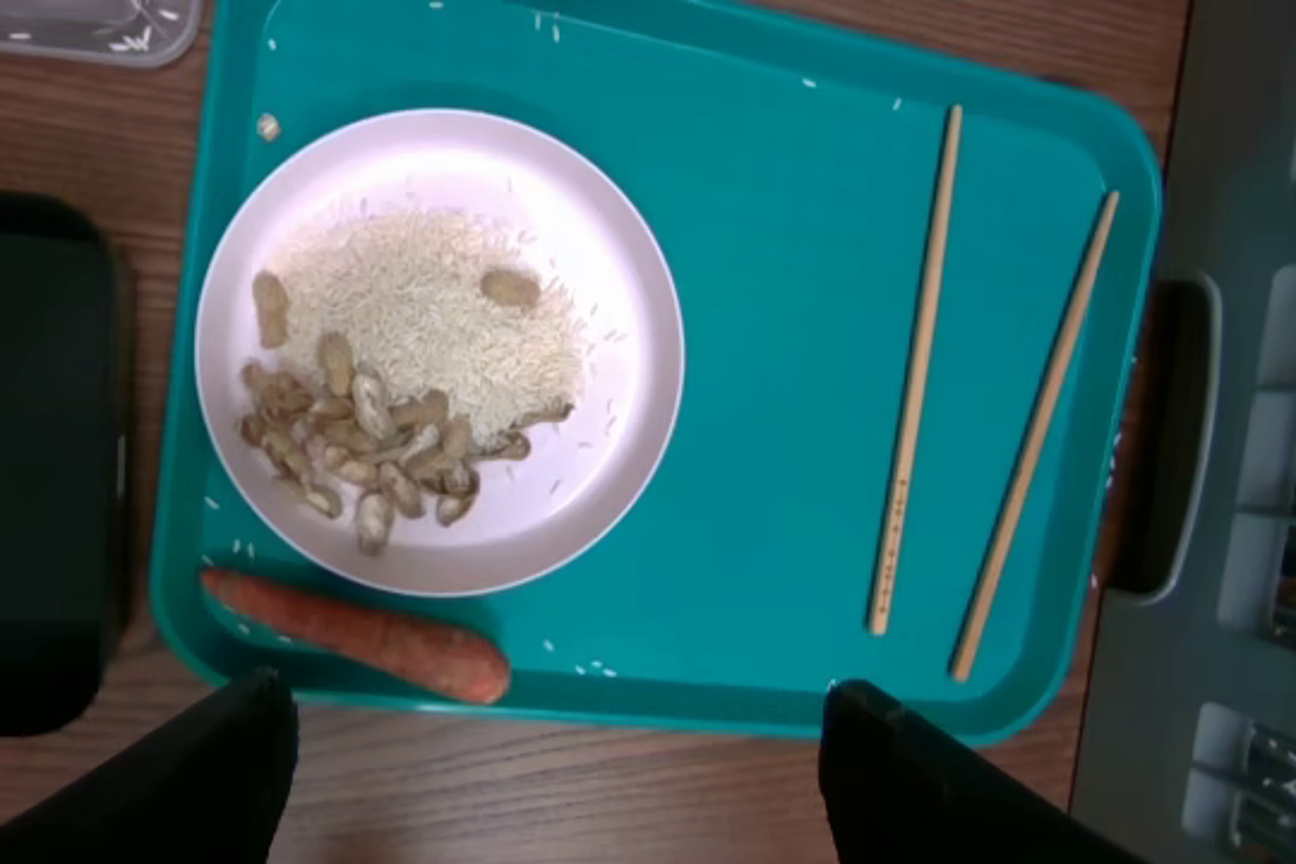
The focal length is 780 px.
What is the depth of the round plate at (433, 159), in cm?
30.0
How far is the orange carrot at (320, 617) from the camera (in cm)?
30.3
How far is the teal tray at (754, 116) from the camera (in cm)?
34.0
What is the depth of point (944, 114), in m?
0.346
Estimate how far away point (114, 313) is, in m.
0.284
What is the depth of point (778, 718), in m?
0.351
